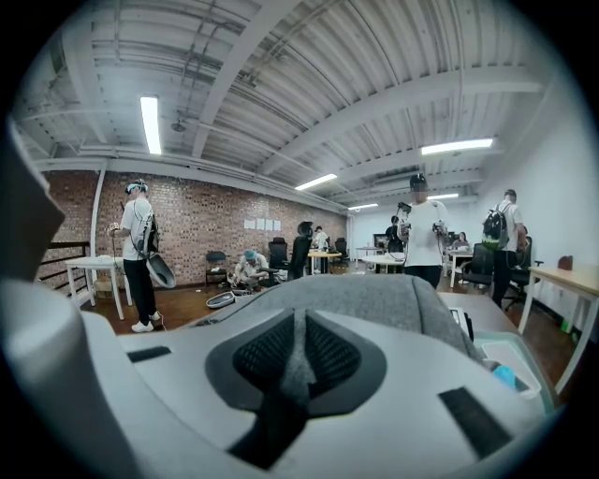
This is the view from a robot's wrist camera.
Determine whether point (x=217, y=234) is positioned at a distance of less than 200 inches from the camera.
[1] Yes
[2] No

1

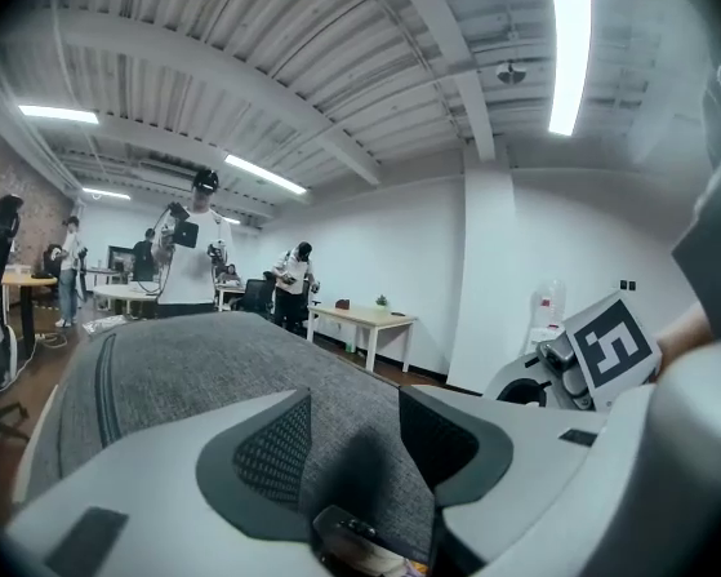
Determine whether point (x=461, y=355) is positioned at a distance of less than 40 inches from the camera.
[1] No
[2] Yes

1

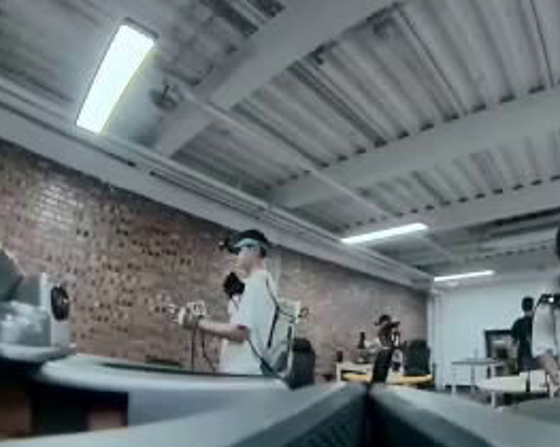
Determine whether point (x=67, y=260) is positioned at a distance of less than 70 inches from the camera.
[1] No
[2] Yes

1

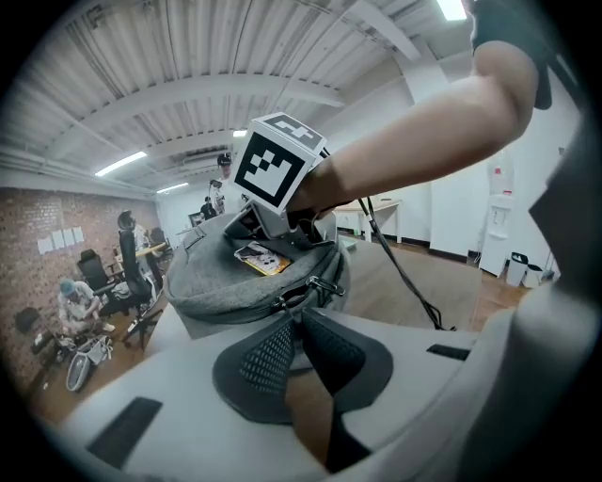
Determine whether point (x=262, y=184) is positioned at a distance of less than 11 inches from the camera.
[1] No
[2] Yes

2

